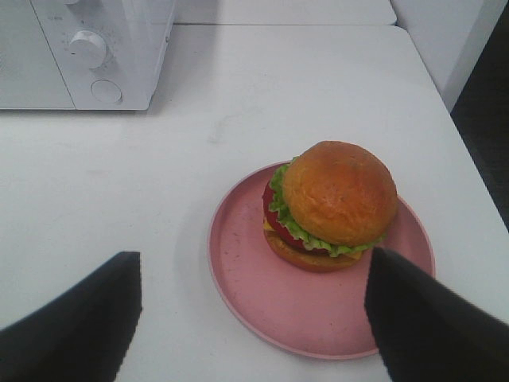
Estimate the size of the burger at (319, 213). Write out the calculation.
Physical size: about 12.6 cm
Opposite edges: (269, 244), (388, 171)
Size in the image = sqrt((388 - 269)^2 + (244 - 171)^2) = 140 px
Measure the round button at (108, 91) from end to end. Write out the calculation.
Physical size: about 3.5 cm
Opposite edges: (91, 91), (120, 91)
Size in the image = 120 - 91 = 29 px
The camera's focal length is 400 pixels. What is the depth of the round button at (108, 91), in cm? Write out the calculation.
Distance = focal length * physical size / size in the image = 400 * 3.5 / 29 = 48.3 cm
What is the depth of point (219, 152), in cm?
48.9
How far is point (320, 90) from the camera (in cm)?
57.3
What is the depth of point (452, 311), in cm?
8.2
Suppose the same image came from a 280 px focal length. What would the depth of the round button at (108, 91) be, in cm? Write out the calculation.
Distance = focal length * physical size / size in the image = 280 * 3.5 / 29 = 33.8 cm
